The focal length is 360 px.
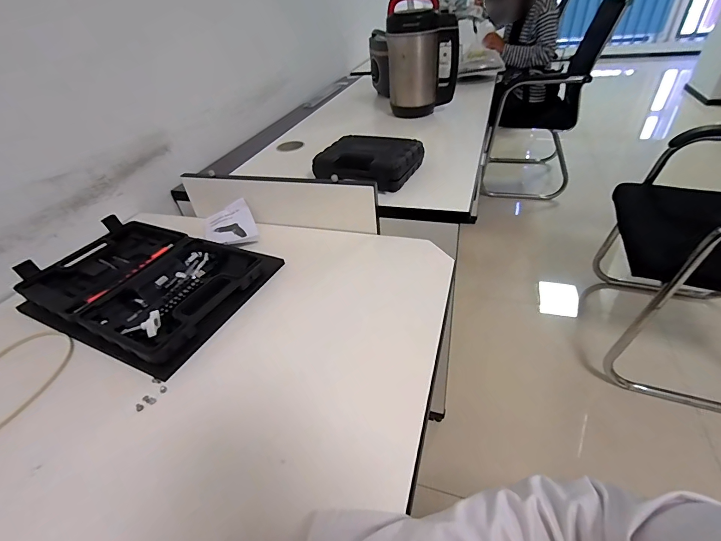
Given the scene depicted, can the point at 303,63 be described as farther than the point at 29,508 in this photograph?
Yes

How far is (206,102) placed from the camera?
100.5 cm

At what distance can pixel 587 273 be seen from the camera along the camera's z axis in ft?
5.696

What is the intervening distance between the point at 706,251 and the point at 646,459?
618 mm

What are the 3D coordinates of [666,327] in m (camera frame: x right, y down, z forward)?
(1.146, 0.212, 1.345)

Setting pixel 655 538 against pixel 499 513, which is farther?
pixel 499 513

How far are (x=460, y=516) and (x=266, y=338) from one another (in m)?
0.373

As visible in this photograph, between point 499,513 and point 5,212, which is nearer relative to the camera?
point 499,513

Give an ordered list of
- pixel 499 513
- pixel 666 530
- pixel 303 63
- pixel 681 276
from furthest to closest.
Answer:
pixel 303 63 > pixel 681 276 > pixel 499 513 > pixel 666 530

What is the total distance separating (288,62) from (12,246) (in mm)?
1025

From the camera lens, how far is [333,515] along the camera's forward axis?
0.289m

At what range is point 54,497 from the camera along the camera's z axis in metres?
0.336

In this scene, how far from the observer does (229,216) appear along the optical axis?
0.686 m

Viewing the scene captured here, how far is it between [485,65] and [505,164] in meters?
1.096

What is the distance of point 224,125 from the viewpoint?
1.065m

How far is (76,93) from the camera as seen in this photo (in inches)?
28.56

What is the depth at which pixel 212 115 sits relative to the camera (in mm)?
1026

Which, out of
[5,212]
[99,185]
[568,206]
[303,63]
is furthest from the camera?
[568,206]

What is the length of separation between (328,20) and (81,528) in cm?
195.9

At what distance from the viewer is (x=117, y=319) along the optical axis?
48.6cm

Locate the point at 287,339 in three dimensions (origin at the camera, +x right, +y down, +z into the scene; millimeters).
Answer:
(-116, 109, 568)

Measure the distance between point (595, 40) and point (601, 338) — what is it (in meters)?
1.405

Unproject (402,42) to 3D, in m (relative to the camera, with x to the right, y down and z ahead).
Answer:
(0.113, -0.617, 0.971)
